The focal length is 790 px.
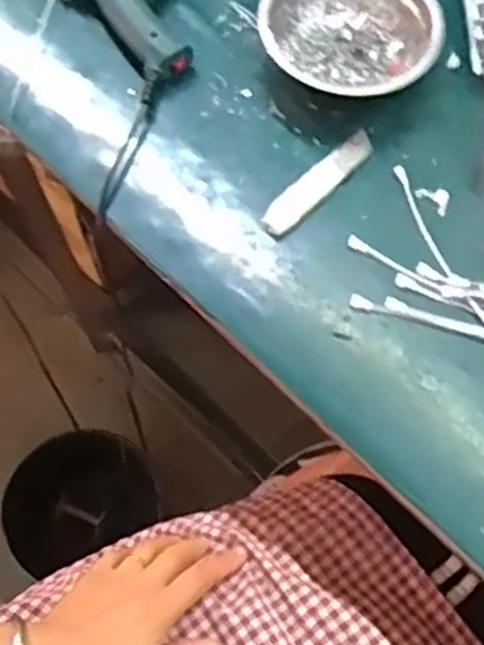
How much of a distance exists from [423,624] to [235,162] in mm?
355

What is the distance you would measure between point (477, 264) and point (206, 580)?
0.29 meters

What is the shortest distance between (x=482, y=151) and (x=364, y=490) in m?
0.27

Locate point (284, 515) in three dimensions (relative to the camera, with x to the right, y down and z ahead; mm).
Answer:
(32, 147, 605)

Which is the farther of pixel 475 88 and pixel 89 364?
pixel 89 364

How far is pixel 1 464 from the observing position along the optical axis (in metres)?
1.21

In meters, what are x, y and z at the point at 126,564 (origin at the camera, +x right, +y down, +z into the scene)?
(-0.084, 0.175, 0.574)

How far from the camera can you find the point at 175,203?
55.6 centimetres

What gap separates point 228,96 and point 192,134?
0.04m

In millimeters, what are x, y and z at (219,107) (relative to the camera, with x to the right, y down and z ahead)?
(-16, -158, 581)

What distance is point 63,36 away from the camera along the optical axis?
614mm

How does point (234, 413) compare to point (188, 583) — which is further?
point (234, 413)

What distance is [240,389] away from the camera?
137.9 cm

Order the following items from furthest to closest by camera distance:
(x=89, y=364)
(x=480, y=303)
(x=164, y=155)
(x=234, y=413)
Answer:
(x=234, y=413) > (x=89, y=364) > (x=164, y=155) > (x=480, y=303)

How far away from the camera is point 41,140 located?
58.1 cm

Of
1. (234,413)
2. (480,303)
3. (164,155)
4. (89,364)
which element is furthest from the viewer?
(234,413)

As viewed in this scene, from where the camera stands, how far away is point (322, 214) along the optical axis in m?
0.55

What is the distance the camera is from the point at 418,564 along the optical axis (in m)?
0.59

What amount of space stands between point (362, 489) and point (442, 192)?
23.3 cm

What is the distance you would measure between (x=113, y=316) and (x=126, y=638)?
785mm

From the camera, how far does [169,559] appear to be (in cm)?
57.7

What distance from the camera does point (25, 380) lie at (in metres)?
1.22

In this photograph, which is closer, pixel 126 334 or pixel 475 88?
pixel 475 88
